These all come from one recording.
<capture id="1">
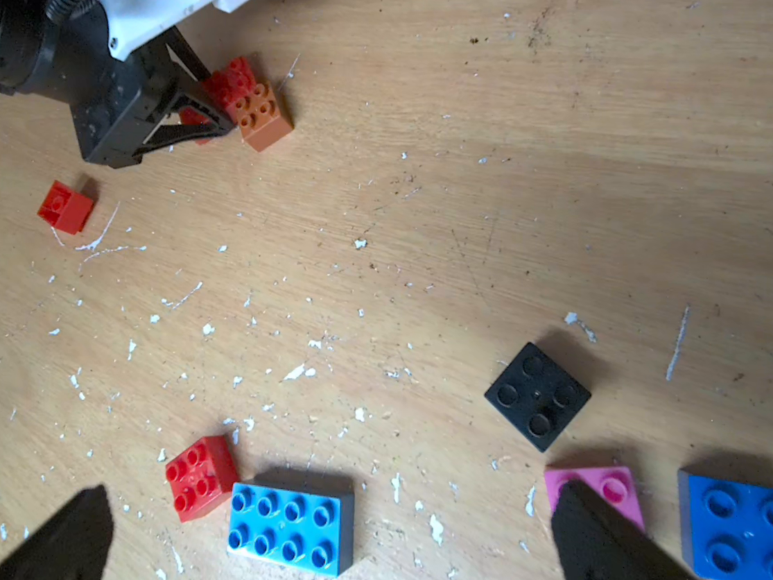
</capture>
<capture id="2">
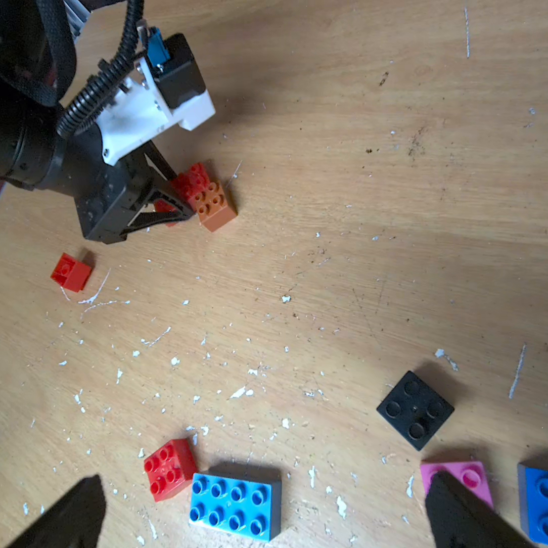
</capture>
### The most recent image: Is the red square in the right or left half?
left

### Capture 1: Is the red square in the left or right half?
left

